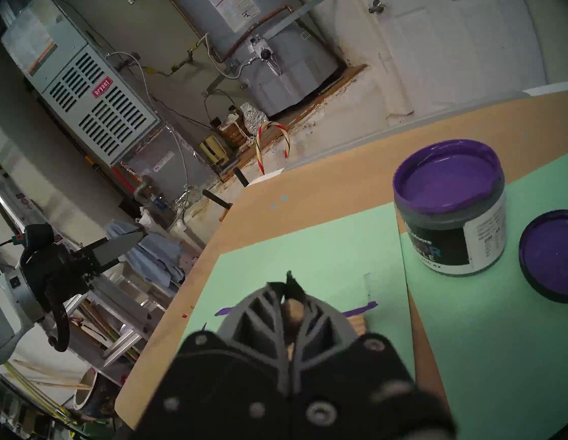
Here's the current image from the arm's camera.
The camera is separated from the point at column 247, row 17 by 122.6 centimeters.
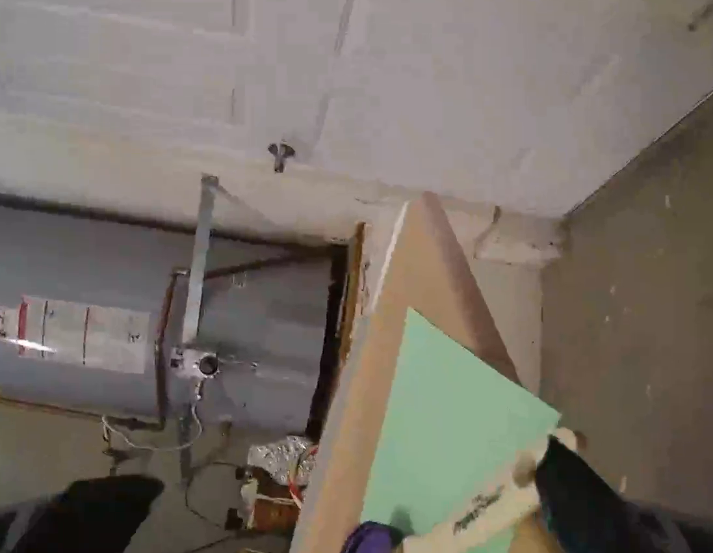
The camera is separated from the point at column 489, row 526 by 21.4 centimeters.
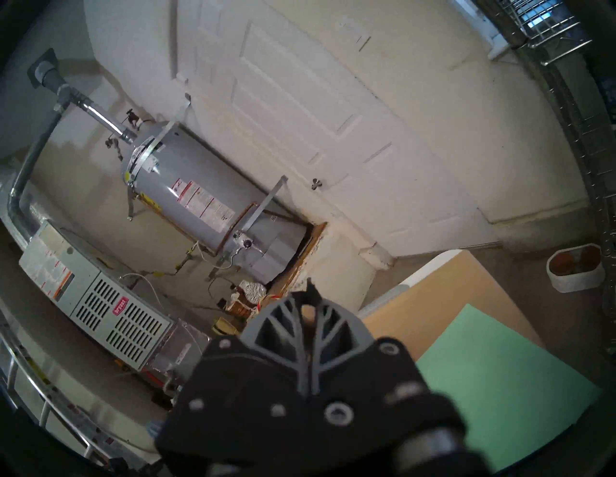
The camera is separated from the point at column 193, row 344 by 143.2 centimeters.
